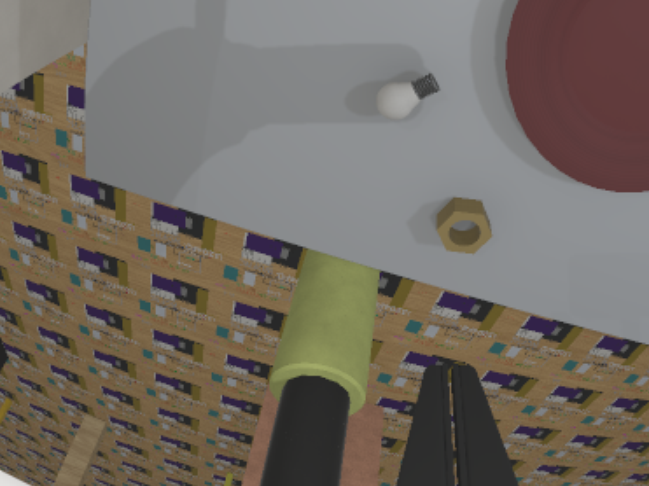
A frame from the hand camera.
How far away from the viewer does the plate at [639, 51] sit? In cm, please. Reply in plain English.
The plate at [639, 51] sits about 22.5 centimetres away.

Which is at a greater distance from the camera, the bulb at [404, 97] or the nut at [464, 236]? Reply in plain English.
The nut, it's more distant.

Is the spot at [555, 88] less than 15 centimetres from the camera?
No.

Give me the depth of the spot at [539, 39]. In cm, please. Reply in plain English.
22.9 centimetres.

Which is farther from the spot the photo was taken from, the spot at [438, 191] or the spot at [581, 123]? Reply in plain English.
The spot at [438, 191] is farther.

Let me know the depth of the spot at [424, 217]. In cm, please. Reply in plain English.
Depth: 32.6 centimetres.

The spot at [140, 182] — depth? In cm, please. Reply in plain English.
It's roughly 34.9 centimetres from the lens.

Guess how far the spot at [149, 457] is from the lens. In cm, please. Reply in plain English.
Looks like 242.3 centimetres.

